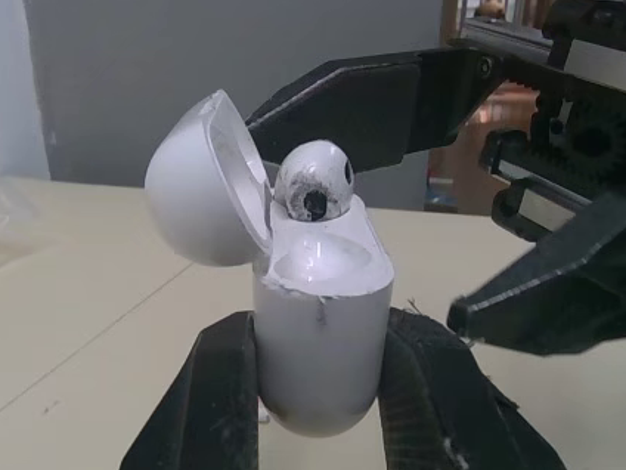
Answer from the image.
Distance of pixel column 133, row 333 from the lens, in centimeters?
About 37 centimeters
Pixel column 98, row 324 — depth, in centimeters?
About 38 centimeters
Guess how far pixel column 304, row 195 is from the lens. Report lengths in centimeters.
About 8 centimeters
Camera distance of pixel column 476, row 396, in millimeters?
About 69 millimeters
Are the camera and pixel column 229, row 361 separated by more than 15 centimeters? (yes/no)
No
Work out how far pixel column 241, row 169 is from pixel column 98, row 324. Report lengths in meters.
About 0.34 meters
